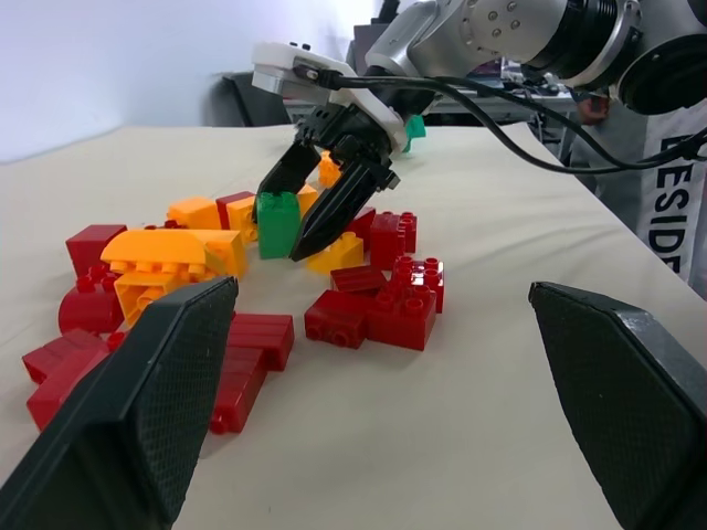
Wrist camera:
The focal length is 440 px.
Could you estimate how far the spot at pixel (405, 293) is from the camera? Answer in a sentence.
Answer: It's about 24.5 cm away.
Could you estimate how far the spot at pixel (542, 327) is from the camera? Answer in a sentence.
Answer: It's about 9.7 cm away.
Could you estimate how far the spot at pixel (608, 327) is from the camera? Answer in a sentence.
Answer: It's about 7.3 cm away.
